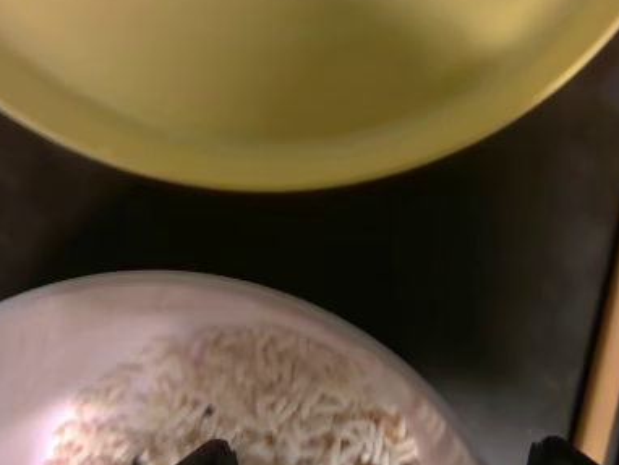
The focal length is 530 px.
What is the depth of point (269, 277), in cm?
12.7
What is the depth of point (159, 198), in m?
0.124
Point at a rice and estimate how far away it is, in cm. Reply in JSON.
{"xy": [255, 386], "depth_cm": 12.6}
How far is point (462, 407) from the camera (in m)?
0.132
